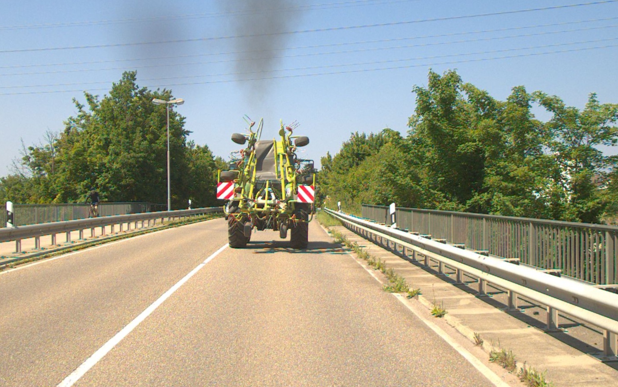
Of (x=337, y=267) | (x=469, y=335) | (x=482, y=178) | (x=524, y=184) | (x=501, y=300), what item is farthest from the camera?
(x=482, y=178)

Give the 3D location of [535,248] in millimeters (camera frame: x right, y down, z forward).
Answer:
(3391, 794, 10869)

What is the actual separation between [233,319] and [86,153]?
39710 mm

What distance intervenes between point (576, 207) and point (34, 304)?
1735cm

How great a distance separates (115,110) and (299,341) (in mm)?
49475

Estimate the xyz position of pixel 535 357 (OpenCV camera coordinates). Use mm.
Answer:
(2058, 1419, 6584)

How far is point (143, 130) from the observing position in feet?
173

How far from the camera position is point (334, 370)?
6432 millimetres

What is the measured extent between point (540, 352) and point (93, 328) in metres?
4.96

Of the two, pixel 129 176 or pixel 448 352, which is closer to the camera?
pixel 448 352

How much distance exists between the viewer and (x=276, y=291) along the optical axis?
1158 centimetres

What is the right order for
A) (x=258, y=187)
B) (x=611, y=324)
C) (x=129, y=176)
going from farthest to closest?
(x=129, y=176) → (x=258, y=187) → (x=611, y=324)

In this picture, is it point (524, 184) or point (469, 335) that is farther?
point (524, 184)

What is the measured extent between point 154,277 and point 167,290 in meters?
1.92

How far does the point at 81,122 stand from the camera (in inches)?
2374

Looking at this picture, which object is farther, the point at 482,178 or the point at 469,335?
the point at 482,178

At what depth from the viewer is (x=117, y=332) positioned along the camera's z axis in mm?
8002

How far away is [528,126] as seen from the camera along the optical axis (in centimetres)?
2380

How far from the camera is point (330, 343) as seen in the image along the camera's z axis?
302 inches

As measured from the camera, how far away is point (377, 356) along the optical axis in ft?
23.3

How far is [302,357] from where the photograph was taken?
6877 millimetres

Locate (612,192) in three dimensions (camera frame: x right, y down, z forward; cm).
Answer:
(961, -3, 2307)

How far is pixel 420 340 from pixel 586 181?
16.4 metres
